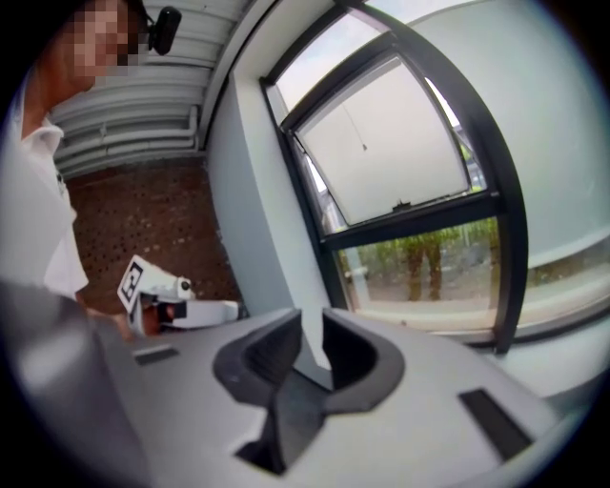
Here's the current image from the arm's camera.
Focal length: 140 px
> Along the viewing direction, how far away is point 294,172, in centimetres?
about 84.0 centimetres
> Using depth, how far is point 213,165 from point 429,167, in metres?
about 1.950 metres
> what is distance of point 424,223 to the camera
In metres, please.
about 0.463 metres
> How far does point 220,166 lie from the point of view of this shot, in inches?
about 44.2 inches
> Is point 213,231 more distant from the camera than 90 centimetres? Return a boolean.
true
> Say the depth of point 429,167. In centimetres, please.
about 57.2 centimetres
